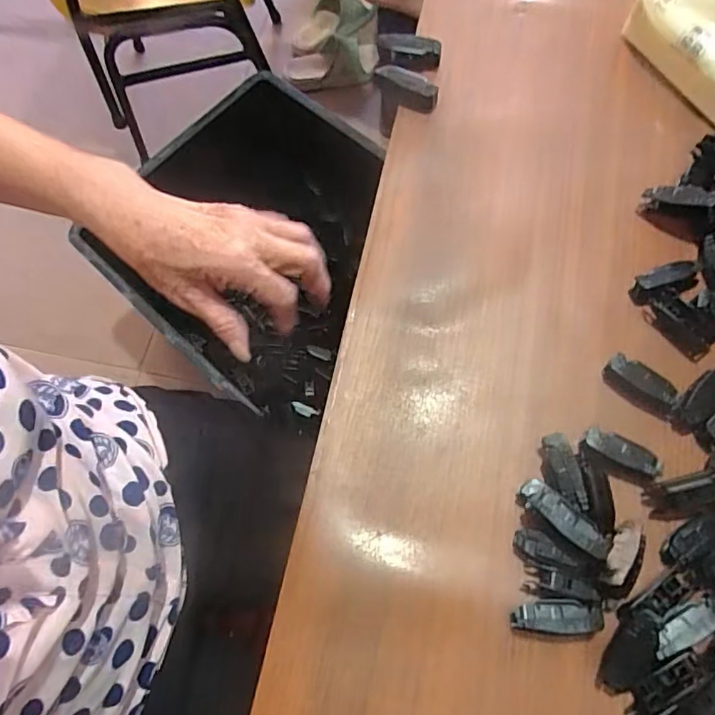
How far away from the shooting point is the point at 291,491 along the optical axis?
551 mm

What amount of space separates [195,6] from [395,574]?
1012mm

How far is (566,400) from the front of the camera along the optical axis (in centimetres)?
35.3

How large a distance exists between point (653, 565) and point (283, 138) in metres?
0.802

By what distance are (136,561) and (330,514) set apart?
148 mm

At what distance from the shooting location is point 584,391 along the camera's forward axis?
1.160 ft

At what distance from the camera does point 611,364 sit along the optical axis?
1.141 feet

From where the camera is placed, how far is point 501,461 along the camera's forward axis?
34.1cm

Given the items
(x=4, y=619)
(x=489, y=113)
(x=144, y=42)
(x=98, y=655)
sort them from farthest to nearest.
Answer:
(x=144, y=42) → (x=489, y=113) → (x=98, y=655) → (x=4, y=619)

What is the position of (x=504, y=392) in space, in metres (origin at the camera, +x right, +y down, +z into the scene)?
(0.100, 0.024, 0.354)

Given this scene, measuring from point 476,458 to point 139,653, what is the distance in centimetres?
27.5

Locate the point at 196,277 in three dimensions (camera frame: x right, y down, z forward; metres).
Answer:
(-0.101, -0.051, 0.336)

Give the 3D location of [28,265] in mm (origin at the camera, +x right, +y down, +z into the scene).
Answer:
(-681, -191, 1114)

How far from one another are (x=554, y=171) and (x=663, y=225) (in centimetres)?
9.8

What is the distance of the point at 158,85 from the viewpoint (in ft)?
3.648

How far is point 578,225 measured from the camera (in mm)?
415

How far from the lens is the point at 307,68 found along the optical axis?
1.286 meters

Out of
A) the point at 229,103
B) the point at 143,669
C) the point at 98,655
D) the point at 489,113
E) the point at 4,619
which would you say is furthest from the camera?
the point at 229,103

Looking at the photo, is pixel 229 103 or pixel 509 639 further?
pixel 229 103

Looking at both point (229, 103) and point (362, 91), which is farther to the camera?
point (362, 91)

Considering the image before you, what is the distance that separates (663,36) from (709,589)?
41.2 centimetres

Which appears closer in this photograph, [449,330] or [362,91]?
[449,330]

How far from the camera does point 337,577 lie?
32.0 centimetres
